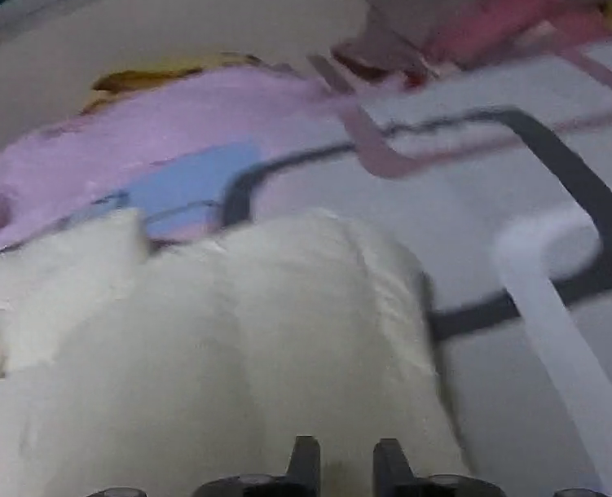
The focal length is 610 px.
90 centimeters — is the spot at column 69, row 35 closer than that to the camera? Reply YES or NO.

NO

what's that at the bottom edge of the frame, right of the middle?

Those dark parts look like the gripper's fingers.

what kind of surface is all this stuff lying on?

patterned fabric, looks like a bedsheet

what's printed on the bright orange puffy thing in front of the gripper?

it's off-white, no print visible

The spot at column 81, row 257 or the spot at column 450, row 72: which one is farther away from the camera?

The spot at column 450, row 72

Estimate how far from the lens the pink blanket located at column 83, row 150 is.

Around 75.5 centimeters

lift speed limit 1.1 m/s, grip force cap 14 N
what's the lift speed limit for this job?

The lift speed limit is 1.1 m/s.

